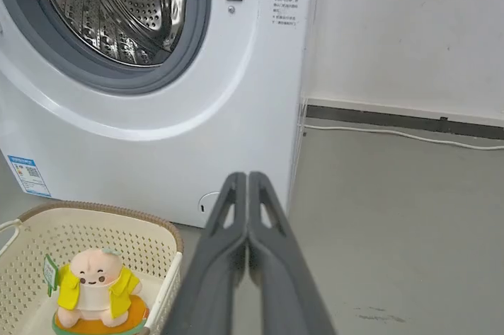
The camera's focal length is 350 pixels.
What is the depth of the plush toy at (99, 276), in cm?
52.3
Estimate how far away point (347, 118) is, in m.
1.050
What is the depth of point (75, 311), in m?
0.494
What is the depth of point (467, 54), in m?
0.868
